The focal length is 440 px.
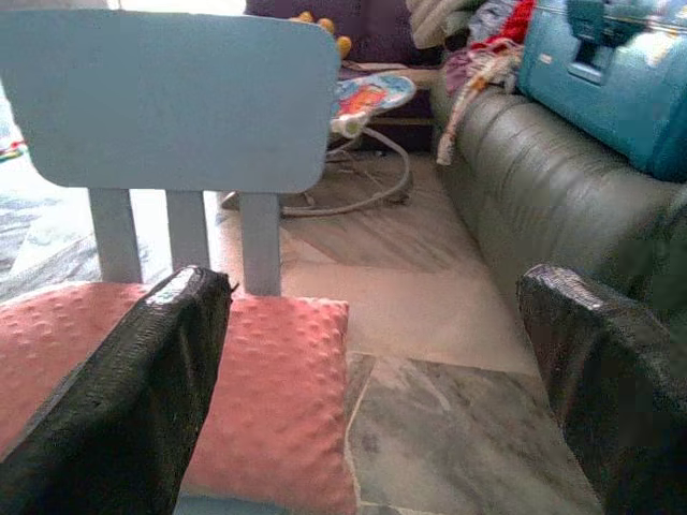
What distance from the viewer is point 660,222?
1.781 ft

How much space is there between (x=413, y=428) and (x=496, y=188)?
52.6 cm

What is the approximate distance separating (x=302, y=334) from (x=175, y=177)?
0.239 meters

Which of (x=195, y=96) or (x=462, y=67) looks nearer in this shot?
(x=195, y=96)

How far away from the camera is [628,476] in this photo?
0.067 meters

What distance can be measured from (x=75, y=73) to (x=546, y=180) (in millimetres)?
709

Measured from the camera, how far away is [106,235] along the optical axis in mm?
539

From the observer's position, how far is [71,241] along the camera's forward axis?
1214mm

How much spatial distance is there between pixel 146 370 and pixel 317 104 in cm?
45.8

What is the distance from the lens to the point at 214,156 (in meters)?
0.502

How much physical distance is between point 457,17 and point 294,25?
1.228 meters

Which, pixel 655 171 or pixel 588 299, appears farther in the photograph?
pixel 655 171

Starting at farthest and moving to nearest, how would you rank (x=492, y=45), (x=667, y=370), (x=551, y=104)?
(x=492, y=45) → (x=551, y=104) → (x=667, y=370)

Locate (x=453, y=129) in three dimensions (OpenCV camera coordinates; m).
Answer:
(0.299, -0.348, 1.202)

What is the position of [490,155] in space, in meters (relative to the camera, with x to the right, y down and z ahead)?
(0.327, -0.226, 0.981)

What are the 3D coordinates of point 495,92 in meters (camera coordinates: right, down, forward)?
(0.381, -0.413, 1.102)

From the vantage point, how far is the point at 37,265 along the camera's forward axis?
1123mm

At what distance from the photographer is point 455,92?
1.249 m

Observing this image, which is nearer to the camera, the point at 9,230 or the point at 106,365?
the point at 106,365

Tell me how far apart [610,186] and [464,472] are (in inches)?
20.17

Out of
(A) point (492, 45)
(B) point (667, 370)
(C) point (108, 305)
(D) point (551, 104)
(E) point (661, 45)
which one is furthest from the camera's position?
(A) point (492, 45)

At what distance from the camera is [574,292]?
8.2 centimetres

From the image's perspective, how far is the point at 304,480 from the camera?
1.162ft
